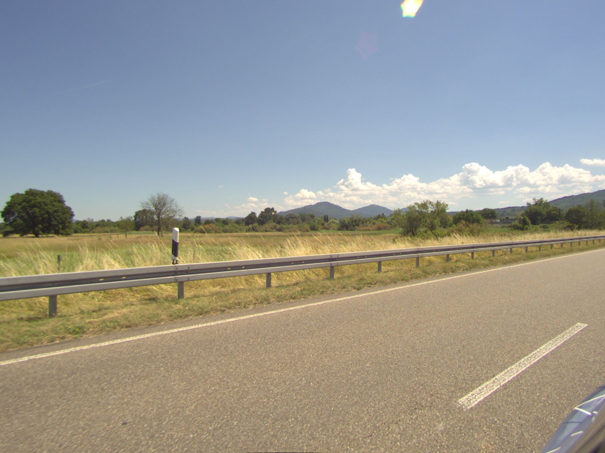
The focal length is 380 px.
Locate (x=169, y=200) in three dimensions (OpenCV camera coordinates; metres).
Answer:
(-27.86, -5.22, 77.25)

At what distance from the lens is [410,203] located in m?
56.1

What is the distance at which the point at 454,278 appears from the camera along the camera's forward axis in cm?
1027

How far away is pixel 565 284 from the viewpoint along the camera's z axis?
374 inches

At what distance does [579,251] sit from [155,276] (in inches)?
869

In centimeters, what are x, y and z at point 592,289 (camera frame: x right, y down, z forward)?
(649, 136, 873)

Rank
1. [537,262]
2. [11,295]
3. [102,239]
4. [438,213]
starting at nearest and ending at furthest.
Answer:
1. [11,295]
2. [537,262]
3. [438,213]
4. [102,239]

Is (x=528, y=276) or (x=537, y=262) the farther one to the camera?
(x=537, y=262)

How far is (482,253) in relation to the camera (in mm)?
15836

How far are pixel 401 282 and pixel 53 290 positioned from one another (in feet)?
24.3

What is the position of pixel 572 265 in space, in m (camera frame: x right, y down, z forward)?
(9.47, 1.31, 13.66)

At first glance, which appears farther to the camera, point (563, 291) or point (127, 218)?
point (127, 218)

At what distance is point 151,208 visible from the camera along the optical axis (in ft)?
251

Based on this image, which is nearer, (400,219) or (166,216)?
(400,219)

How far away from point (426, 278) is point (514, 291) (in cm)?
231

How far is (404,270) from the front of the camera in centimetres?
1092

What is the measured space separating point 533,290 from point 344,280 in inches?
162

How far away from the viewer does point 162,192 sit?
76786mm

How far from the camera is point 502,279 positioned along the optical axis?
10287 mm

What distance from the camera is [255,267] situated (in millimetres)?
7703

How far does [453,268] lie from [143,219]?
7349 centimetres

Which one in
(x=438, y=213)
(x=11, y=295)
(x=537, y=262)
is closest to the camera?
(x=11, y=295)

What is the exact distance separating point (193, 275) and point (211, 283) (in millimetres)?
2262
